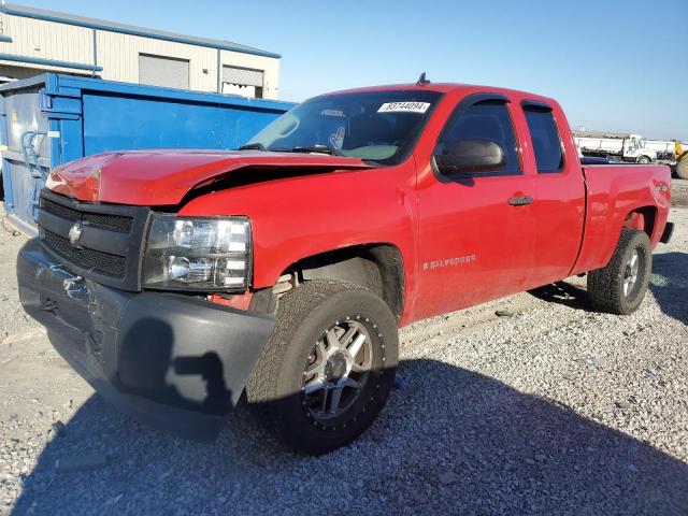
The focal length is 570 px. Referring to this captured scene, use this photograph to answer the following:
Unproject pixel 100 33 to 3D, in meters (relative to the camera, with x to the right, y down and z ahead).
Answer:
(-10.10, -9.30, 23.77)

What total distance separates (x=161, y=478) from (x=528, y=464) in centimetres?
182

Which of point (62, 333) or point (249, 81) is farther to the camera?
point (249, 81)

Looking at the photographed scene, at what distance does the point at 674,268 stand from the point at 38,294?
26.6ft

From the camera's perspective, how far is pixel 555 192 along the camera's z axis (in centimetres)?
426

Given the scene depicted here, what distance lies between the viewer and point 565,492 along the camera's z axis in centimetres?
272

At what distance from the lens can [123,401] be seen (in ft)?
7.94

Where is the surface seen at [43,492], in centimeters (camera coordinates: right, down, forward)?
(-133, 104, 254)

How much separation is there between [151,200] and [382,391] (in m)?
1.57

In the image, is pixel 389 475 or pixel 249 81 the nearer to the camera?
pixel 389 475

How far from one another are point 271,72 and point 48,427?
1052 inches

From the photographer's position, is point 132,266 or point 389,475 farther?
point 389,475

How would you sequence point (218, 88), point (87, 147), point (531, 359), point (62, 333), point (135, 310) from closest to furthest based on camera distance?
point (135, 310), point (62, 333), point (531, 359), point (87, 147), point (218, 88)

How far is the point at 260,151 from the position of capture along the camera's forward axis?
3686 mm

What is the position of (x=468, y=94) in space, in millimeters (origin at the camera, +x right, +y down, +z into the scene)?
(825, -1090, 3807)

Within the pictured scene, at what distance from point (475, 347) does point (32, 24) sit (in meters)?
24.6

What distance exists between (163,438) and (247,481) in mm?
597

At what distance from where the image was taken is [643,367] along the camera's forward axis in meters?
4.30

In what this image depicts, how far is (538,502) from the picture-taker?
2641 millimetres

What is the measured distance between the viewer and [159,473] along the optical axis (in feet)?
8.96

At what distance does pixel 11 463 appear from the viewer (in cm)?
274

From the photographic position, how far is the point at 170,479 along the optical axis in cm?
269

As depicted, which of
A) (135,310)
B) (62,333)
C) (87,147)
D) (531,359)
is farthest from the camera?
(87,147)
